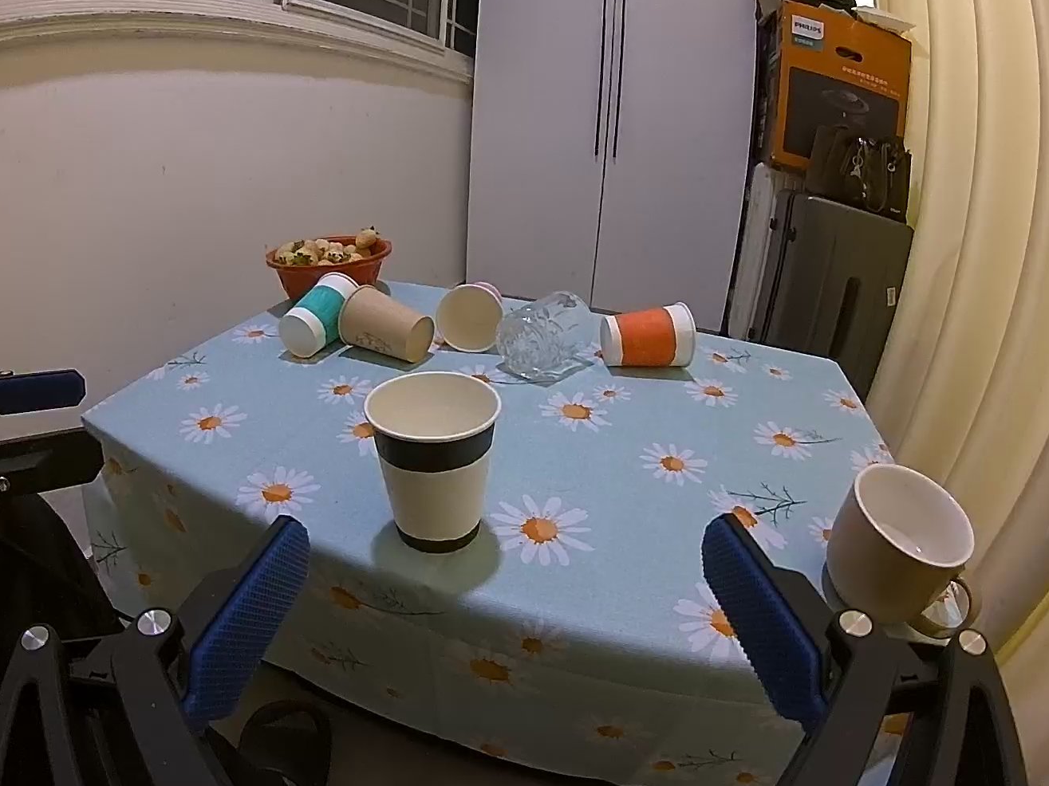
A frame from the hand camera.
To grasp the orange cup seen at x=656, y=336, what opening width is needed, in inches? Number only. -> 2.3
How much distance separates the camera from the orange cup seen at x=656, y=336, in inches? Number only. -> 19.4
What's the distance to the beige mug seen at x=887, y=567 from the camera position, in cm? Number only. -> 19.5
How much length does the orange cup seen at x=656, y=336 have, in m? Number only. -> 0.104
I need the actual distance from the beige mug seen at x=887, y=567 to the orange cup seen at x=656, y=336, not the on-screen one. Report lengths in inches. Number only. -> 13.3
